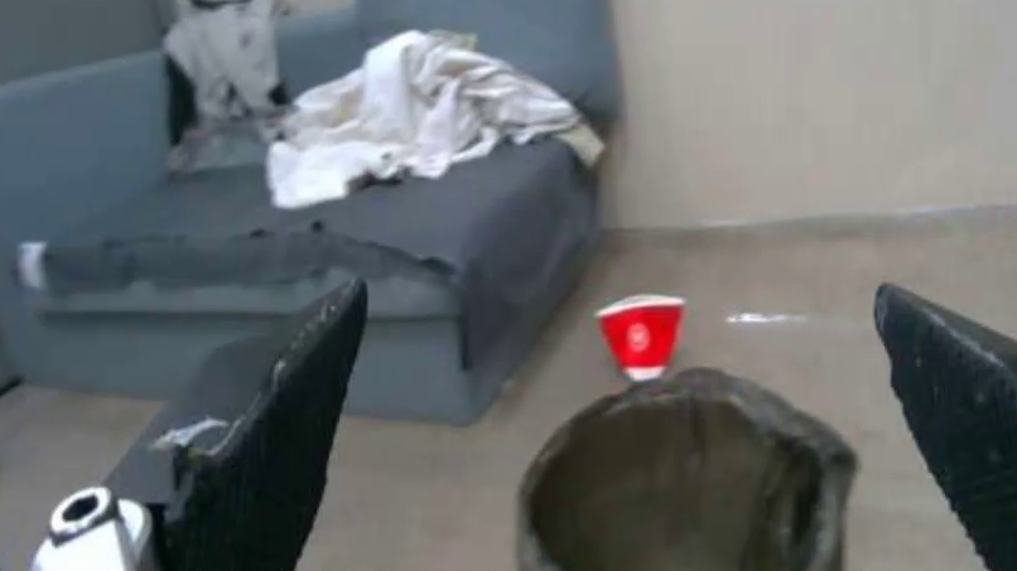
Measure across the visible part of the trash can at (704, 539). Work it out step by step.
True size ≈ 23.3 cm
Edge pixels: (517, 537), (844, 542)
Size in the image = √((844 − 517)² + (542 − 537)²) = 327 px
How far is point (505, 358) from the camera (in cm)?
114.3
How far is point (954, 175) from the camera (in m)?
1.387
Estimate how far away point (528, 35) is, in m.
1.417
